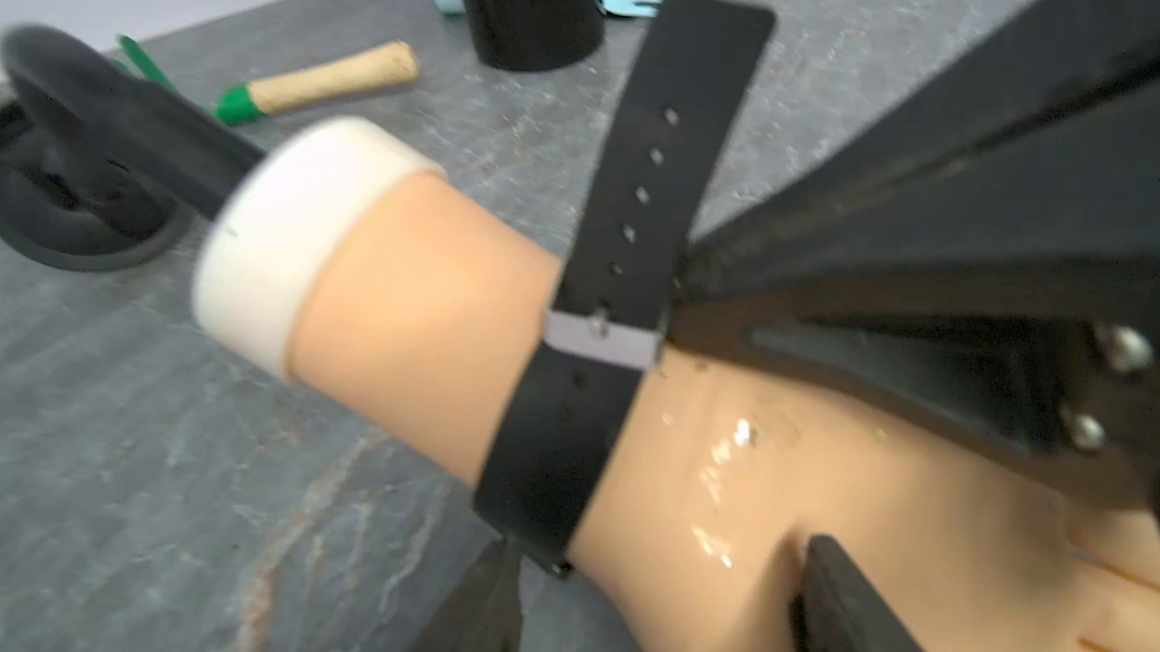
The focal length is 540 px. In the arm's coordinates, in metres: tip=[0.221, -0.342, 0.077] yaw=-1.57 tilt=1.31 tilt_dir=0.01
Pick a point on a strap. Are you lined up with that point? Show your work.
Strap: at (704, 43)
Spot straight below the gripper: (650, 568)
Offset right in the picture: about 0.010 m
Offset up in the picture: about 0.048 m
Picture right, in the arm's axes = (cos(yaw), sin(yaw)) = (cos(-1.57), sin(-1.57)) = (0.001, -1.000)
Picture up, in the arm's axes = (-sin(yaw), cos(yaw)) = (1.000, 0.001)
Move = offset right * picture right + offset up * picture up = 0.010 * (0.001, -1.000) + 0.048 * (1.000, 0.001) = (0.048, -0.010) m
New position = tip + move = (0.221, -0.342) + (0.048, -0.010) = (0.269, -0.352) m
Length of the move = sqrt(0.048^2 + (-0.010)^2) = 0.049 m
Lined up (within 0.02 m)? 0.049 >= 0.02, so no
